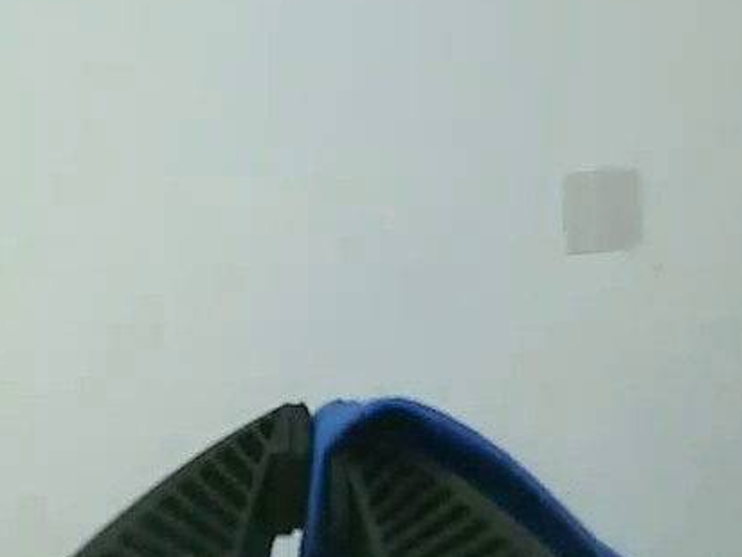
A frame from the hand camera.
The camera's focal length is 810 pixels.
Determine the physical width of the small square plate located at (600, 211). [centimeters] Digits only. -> 5.9
